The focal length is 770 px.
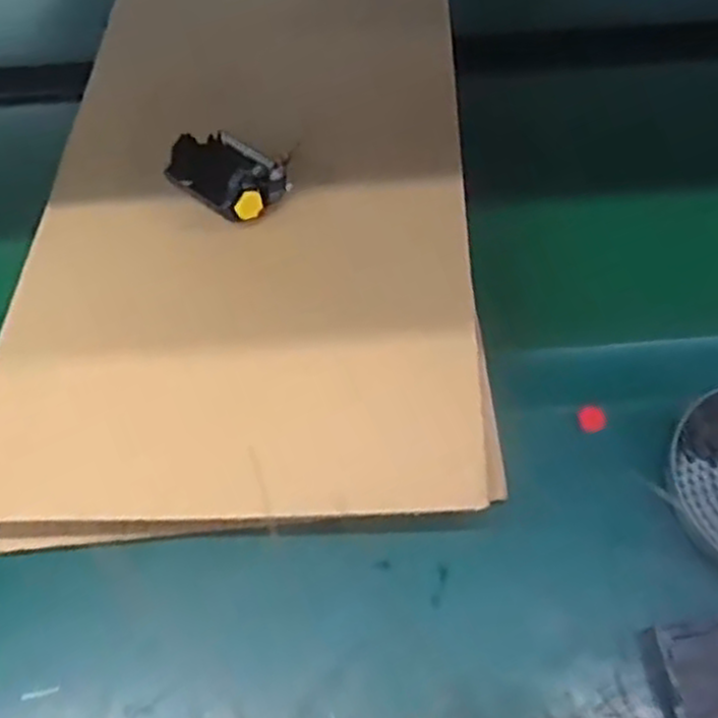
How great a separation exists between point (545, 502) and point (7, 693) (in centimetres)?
30.8

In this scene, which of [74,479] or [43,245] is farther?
[43,245]

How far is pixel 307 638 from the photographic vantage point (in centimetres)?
45.3

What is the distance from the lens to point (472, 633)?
448mm

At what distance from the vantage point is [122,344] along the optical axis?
47.7 cm

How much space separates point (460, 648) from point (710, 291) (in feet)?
1.577

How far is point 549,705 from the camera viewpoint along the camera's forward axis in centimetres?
42.9

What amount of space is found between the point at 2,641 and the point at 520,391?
324 mm

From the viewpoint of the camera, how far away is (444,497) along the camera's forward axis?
438 millimetres

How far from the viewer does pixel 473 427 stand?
444 millimetres

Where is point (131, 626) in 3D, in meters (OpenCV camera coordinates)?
(-0.121, 0.139, 0.464)

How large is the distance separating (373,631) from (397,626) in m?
0.013

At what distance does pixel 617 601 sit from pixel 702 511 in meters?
0.071

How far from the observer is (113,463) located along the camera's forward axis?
464 mm

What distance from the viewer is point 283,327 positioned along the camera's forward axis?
476 millimetres

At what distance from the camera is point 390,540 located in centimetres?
47.4

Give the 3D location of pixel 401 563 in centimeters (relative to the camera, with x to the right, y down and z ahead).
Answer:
(2.6, 11.1, 46.7)

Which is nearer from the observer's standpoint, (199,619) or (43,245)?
(199,619)

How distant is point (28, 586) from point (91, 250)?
0.199 m

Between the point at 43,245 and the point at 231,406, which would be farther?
the point at 43,245

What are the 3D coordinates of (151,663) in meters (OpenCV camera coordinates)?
(-0.108, 0.156, 0.458)
